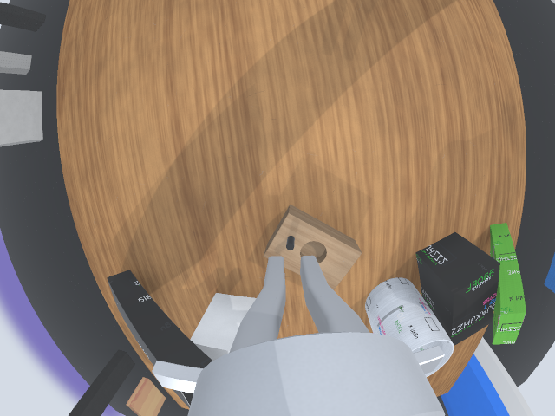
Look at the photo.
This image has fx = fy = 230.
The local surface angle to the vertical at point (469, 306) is 90 degrees.
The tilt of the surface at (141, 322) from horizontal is 90 degrees.
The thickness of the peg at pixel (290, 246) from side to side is 7 millimetres.
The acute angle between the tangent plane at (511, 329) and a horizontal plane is 37 degrees.
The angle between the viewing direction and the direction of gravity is 16 degrees.
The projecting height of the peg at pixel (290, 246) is 17 millimetres.
